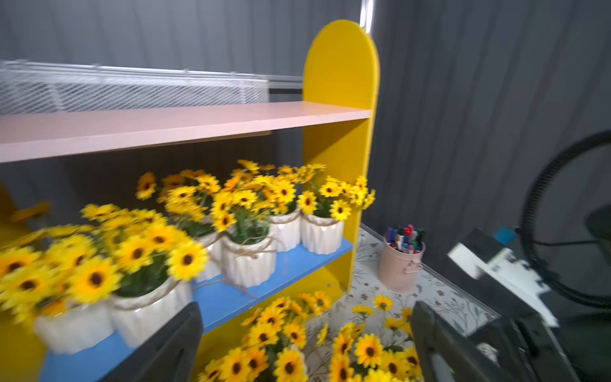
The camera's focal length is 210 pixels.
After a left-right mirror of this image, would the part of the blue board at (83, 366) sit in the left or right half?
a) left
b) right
b)
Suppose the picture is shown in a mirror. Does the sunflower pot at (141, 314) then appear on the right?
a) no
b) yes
b)
